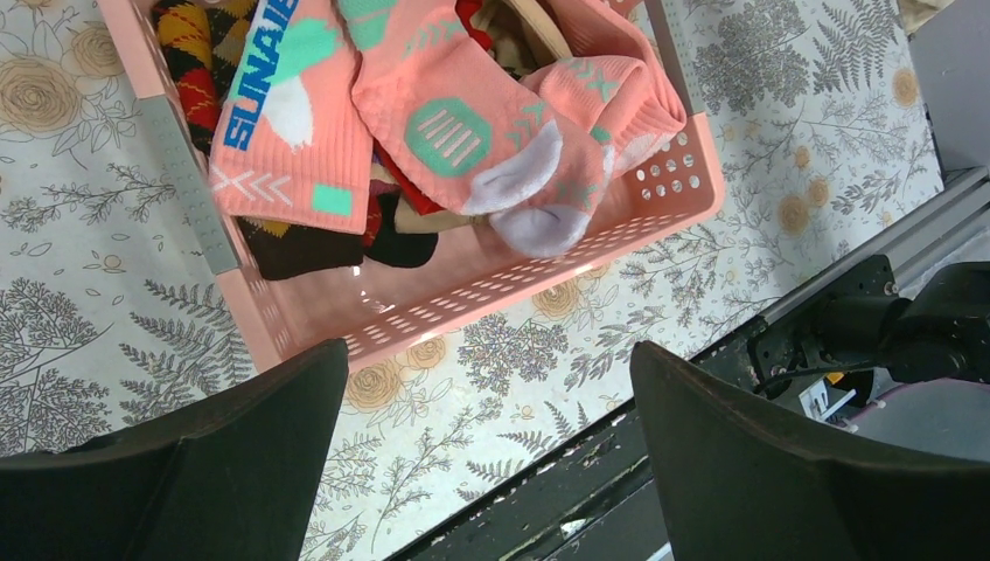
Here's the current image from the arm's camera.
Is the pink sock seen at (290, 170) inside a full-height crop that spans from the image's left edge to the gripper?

Yes.

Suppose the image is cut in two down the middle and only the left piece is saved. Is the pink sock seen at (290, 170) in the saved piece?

Yes.

